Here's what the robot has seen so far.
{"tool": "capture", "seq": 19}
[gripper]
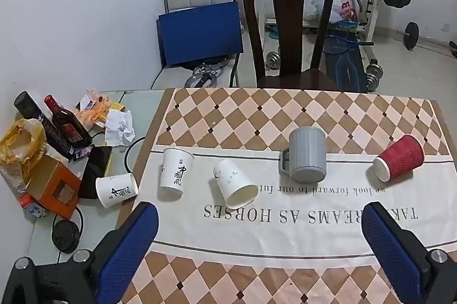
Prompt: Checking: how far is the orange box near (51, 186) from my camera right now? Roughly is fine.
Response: 414 mm.

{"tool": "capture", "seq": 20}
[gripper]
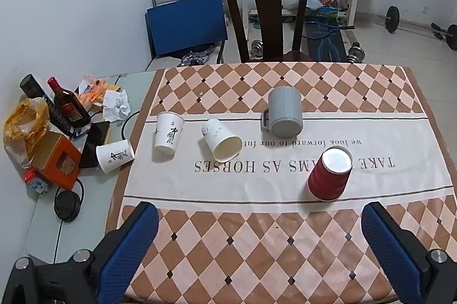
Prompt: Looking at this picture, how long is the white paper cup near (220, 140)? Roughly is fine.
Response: 102 mm.

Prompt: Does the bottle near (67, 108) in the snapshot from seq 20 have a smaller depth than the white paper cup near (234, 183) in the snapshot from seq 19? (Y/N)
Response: N.

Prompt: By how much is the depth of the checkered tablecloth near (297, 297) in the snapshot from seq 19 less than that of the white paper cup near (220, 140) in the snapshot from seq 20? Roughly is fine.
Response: 138 mm.

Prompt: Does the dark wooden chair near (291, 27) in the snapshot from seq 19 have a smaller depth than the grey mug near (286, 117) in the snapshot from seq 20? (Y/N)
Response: N.

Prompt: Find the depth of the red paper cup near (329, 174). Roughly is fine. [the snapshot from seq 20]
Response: 433 mm.

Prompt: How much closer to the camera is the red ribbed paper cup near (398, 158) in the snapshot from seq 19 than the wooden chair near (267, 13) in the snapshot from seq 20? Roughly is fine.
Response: 651 mm.

